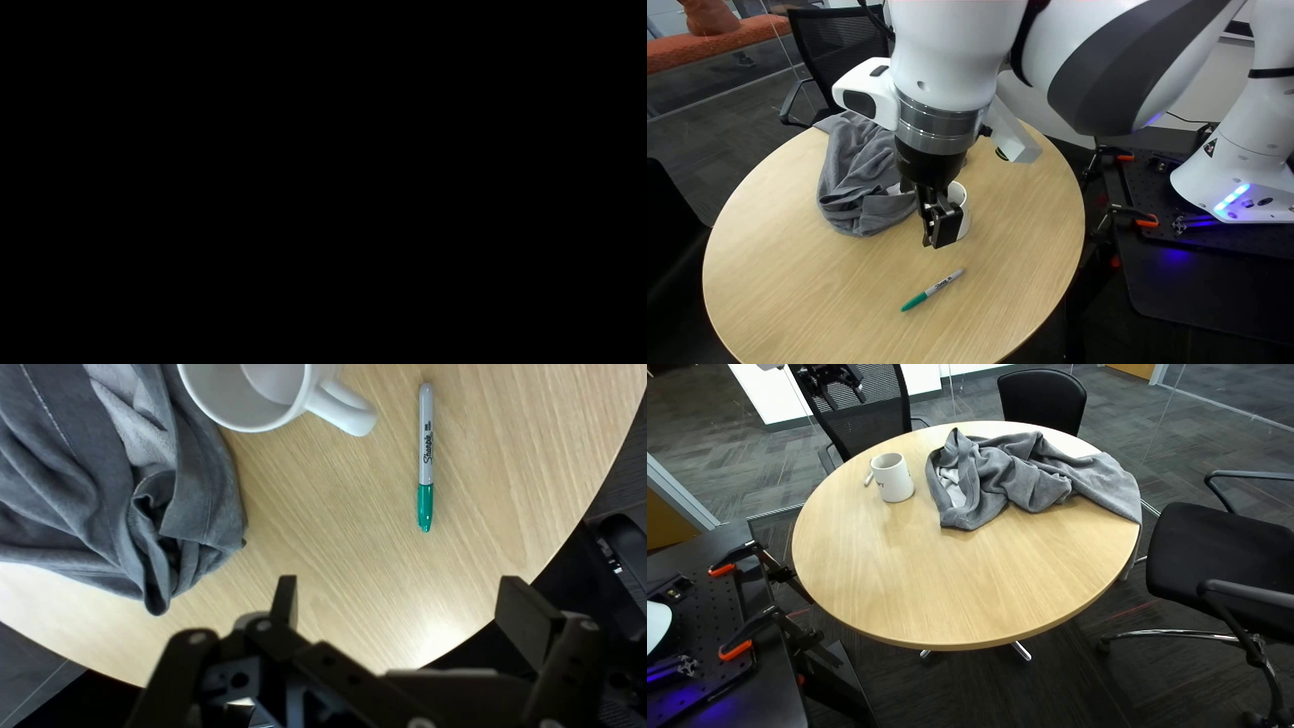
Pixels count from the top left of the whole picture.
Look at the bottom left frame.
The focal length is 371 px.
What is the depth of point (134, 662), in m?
0.562
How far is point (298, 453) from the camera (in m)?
0.354
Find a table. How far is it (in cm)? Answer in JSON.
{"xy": [343, 511], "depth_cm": 37.6}
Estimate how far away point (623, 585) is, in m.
0.620
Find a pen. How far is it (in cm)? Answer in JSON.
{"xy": [425, 457], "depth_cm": 32.7}
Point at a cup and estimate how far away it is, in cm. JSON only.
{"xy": [252, 402], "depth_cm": 30.0}
